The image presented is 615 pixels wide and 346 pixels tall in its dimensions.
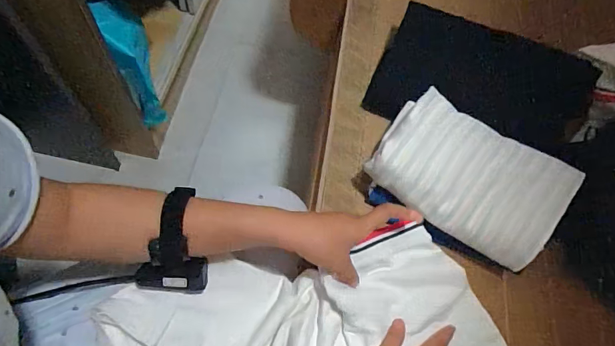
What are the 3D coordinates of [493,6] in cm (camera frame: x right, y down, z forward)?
(36.9, -33.0, 81.8)

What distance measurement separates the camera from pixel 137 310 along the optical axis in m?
0.44

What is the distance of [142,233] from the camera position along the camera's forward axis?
15.52 inches

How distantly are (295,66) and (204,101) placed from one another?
252mm

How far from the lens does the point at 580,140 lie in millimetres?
603

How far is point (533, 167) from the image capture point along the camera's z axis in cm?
50.6

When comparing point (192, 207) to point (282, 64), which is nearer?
point (192, 207)

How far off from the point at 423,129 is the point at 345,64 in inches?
7.40

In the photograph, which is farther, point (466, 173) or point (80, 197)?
point (466, 173)

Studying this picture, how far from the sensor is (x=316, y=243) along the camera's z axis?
42.7 centimetres

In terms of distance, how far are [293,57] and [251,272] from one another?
688 millimetres

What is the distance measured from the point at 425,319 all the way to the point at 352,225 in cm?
15.4

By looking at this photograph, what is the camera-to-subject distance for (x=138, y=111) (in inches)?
31.06

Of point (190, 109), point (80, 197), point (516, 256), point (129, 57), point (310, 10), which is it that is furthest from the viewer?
point (190, 109)

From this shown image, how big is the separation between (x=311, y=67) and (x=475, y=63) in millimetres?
474

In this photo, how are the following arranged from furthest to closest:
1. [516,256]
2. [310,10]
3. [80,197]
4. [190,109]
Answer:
[190,109], [310,10], [516,256], [80,197]

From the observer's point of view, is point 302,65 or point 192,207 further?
point 302,65

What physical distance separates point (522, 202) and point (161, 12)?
0.94 meters

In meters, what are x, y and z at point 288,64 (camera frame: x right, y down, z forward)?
(-0.048, -0.273, 1.036)

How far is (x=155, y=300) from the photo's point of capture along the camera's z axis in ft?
1.48

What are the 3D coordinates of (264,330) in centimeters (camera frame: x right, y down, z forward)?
(-4.8, 17.5, 46.1)

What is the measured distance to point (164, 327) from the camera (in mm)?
447

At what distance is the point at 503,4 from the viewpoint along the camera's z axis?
2.687ft
